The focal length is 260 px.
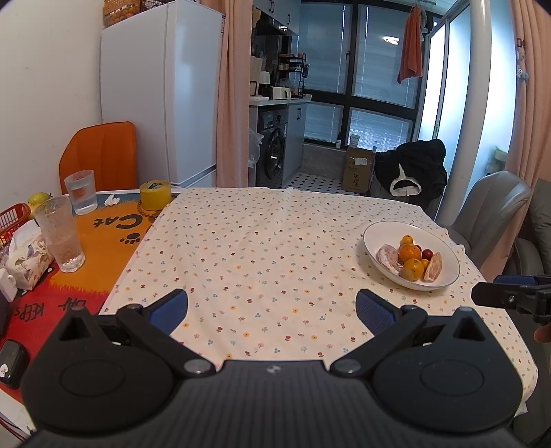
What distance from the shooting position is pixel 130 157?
3.082ft

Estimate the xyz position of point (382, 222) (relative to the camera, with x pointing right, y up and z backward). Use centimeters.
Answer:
(23.0, 1.7, -50.4)

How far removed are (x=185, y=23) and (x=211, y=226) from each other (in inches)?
36.00

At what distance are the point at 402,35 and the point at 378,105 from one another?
0.940 metres

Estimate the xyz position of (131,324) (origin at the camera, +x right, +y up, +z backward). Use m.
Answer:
(-0.049, -0.032, -0.075)

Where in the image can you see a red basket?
(14,215)

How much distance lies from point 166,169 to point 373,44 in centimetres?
260.4

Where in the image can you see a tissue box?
[26,257]

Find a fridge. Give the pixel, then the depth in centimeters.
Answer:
[162,93], 88.3 centimeters

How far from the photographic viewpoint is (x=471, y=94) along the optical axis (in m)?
0.919

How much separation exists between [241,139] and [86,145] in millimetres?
842

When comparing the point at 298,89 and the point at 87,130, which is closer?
the point at 87,130

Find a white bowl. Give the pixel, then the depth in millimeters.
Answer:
[377,231], 489 millimeters

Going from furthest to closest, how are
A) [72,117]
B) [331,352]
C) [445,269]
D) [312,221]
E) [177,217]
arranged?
[72,117]
[312,221]
[177,217]
[445,269]
[331,352]

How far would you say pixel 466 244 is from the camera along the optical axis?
1.066 m

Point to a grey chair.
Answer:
[492,207]

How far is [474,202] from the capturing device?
1.072 m

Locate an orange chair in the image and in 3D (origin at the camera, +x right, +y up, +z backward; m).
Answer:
[100, 155], at (-0.801, 0.347, -0.958)

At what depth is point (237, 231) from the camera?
50.8 centimetres

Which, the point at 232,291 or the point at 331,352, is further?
the point at 232,291

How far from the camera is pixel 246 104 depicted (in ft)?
4.267

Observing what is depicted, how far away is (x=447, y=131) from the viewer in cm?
142.4

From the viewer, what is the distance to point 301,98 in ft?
8.143
